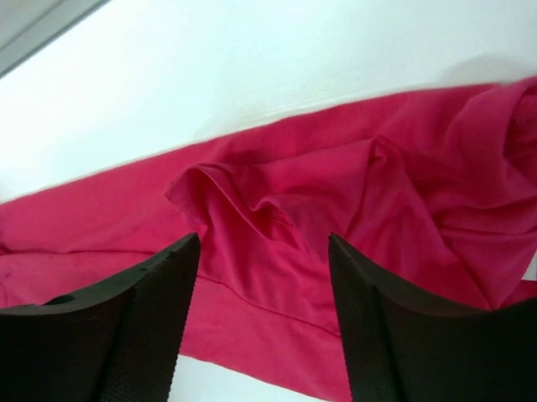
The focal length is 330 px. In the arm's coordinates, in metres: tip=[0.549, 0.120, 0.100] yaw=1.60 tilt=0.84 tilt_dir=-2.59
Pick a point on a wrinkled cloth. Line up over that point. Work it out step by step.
Wrinkled cloth: at (422, 176)
Where the gripper would land: (311, 217)
Offset right in the image ≈ 0.058 m
Offset up in the image ≈ 0.026 m
Image right, in the arm's axes = (cos(yaw), sin(yaw)) = (cos(1.60), sin(1.60)) = (-0.029, 1.000)
Image up, in the arm's axes = (-sin(yaw), cos(yaw)) = (-1.000, -0.029)
Move = offset right × image right + offset up × image up = 0.058 × (-0.029, 1.000) + 0.026 × (-1.000, -0.029) = (-0.028, 0.057) m
Goal = tip + move = (0.549, 0.120) + (-0.028, 0.057) = (0.521, 0.177) m
Length of the move = √((-0.028)² + 0.057²) = 0.064 m
Lined up already (within 0.02 m)? 0.064 ≥ 0.02, so no
